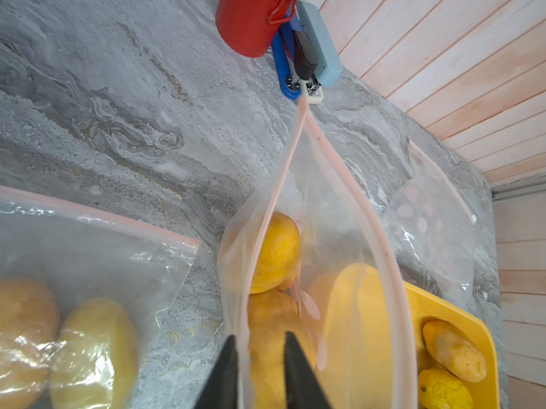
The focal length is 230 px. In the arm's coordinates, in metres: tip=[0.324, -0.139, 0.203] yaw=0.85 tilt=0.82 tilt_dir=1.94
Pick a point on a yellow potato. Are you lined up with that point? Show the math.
Yellow potato: pixel (95, 360)
Where the gripper would land if lowered vertically: (187, 299)
Gap right in the image ≈ -0.072 m
Gap up in the image ≈ -0.031 m
Image right, in the arm's axes = (cos(yaw), sin(yaw)) = (cos(0.85), sin(0.85)) = (0.660, 0.751)
Image up, in the arm's axes = (-sin(yaw), cos(yaw)) = (-0.751, 0.660)
Move = gap right × image right + gap up × image up = -0.072 × (0.660, 0.751) + (-0.031) × (-0.751, 0.660) = (-0.024, -0.075) m
Target = tip + move = (0.324, -0.139) + (-0.024, -0.075) = (0.300, -0.214) m
Distance to move = √((-0.024)² + (-0.075)²) = 0.079 m
Lined up (within 0.02 m)? 0.079 ≥ 0.02, so no
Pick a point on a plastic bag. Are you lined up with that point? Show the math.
Plastic bag: pixel (36, 256)
Where the gripper would land if lowered vertically: (187, 299)
Gap right in the image ≈ -0.135 m
Gap up in the image ≈ 0.042 m
Image right, in the arm's axes = (cos(yaw), sin(yaw)) = (cos(0.85), sin(0.85)) = (0.660, 0.751)
Image up, in the arm's axes = (-sin(yaw), cos(yaw)) = (-0.751, 0.660)
Move = gap right × image right + gap up × image up = -0.135 × (0.660, 0.751) + 0.042 × (-0.751, 0.660) = (-0.121, -0.074) m
Target = tip + move = (0.324, -0.139) + (-0.121, -0.074) = (0.203, -0.213) m
Distance to move = √((-0.121)² + (-0.074)²) = 0.142 m
Lined up (within 0.02 m)? 0.142 ≥ 0.02, so no
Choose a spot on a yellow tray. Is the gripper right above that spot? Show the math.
Yellow tray: pixel (429, 307)
Where the gripper would land if lowered vertically: (187, 299)
Gap right in the image ≈ 0.357 m
Gap up in the image ≈ -0.026 m
Image right, in the arm's axes = (cos(yaw), sin(yaw)) = (cos(0.85), sin(0.85)) = (0.660, 0.751)
Image up, in the arm's axes = (-sin(yaw), cos(yaw)) = (-0.751, 0.660)
Move = gap right × image right + gap up × image up = 0.357 × (0.660, 0.751) + (-0.026) × (-0.751, 0.660) = (0.255, 0.251) m
Target = tip + move = (0.324, -0.139) + (0.255, 0.251) = (0.579, 0.112) m
Distance to move = √(0.255² + 0.251²) = 0.358 m
Lined up (within 0.02 m)? 0.358 ≥ 0.02, so no
